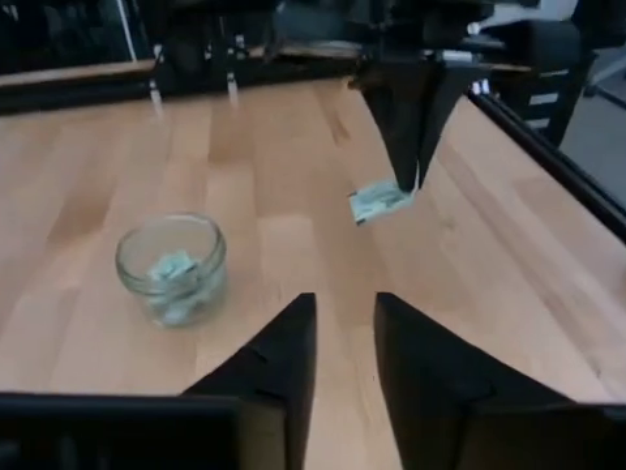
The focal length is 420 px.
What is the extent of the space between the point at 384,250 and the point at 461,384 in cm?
27.9

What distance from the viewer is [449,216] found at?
36.9 cm

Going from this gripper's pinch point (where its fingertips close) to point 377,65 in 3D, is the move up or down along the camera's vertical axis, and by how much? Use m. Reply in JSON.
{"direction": "up", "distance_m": 0.112}

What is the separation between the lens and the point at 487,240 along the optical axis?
0.344 metres

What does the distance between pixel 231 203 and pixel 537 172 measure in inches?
11.69

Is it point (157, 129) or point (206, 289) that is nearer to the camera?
point (206, 289)

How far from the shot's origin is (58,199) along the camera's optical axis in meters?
0.410

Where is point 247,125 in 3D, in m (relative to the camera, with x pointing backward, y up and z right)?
(-0.514, 0.133, -0.081)

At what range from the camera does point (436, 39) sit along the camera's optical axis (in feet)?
0.768

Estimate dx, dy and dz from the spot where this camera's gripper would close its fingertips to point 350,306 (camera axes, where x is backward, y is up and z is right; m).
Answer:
(-0.187, -0.030, 0.020)

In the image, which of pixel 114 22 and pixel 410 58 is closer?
pixel 410 58

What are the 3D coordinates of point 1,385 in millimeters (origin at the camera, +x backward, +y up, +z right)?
(-254, -95, -196)

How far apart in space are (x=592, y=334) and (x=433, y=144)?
159 mm

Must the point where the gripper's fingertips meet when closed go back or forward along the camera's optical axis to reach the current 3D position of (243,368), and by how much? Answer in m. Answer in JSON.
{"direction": "back", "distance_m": 0.045}

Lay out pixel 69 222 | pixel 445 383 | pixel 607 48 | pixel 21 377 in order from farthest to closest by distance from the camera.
pixel 607 48 → pixel 69 222 → pixel 21 377 → pixel 445 383

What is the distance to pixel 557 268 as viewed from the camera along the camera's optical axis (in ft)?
1.044

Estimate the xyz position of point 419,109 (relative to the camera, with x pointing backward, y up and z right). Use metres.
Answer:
(-0.251, 0.074, 0.062)

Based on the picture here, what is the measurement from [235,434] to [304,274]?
28.6cm

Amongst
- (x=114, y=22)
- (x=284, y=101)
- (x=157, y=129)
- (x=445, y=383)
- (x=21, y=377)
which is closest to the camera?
(x=445, y=383)

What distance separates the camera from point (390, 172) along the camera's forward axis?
1.389 feet

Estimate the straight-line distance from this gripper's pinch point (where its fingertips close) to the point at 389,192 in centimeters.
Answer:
17.4

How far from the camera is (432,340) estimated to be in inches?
3.09

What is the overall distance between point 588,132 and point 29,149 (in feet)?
7.828

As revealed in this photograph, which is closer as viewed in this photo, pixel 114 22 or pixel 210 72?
pixel 210 72

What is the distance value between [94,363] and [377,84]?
0.816 feet

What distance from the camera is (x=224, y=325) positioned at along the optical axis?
0.940ft

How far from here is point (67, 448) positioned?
3.5 centimetres
